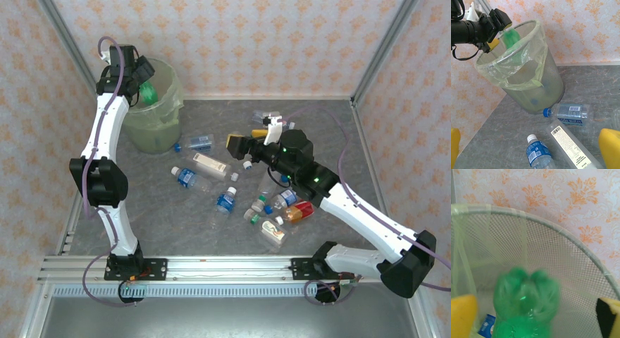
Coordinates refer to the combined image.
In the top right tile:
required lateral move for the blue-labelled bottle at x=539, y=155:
right
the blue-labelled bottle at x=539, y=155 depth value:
36.4 centimetres
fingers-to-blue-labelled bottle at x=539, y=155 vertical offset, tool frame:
down 26.0 centimetres
